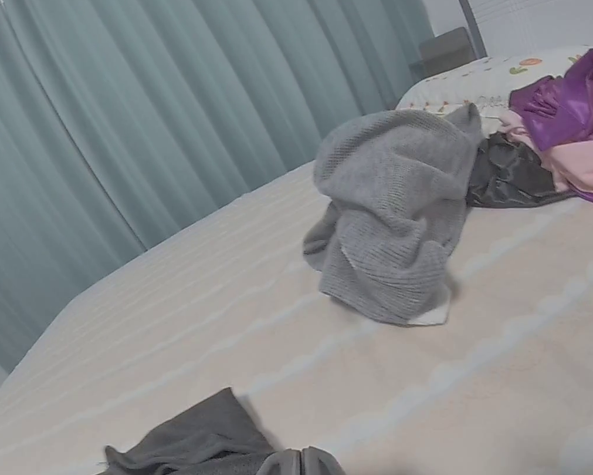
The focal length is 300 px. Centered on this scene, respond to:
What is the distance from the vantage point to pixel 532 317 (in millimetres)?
154

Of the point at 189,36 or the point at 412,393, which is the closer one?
the point at 412,393

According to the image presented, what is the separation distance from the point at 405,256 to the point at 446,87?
2.599 ft

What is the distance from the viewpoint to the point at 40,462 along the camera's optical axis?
0.717 ft

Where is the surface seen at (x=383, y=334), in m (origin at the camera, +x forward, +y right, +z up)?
(0.199, 0.061, -0.066)

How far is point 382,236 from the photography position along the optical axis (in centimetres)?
20.9

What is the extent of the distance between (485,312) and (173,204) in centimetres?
141.3

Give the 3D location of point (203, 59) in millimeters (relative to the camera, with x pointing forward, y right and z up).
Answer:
(1206, -383, 769)

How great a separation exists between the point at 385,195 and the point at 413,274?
2.51 inches

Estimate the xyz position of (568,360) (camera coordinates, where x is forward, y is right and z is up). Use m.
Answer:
(0.119, 0.146, -0.058)

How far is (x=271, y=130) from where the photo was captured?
1.336 meters

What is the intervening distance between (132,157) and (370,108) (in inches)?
43.62

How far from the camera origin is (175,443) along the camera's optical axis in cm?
15.6

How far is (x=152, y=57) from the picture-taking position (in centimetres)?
117.0

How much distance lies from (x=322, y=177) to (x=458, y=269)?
0.150 meters

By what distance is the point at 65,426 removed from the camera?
0.265 m

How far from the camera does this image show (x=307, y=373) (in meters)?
0.197

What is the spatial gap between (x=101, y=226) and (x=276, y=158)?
3.010 ft

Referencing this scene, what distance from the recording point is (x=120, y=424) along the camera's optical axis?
22.9cm

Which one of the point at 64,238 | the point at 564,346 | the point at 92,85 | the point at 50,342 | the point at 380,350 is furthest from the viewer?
the point at 64,238

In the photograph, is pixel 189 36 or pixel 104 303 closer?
pixel 104 303

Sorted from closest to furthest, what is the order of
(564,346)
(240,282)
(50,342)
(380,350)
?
(564,346), (380,350), (240,282), (50,342)

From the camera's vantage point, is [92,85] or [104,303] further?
[92,85]
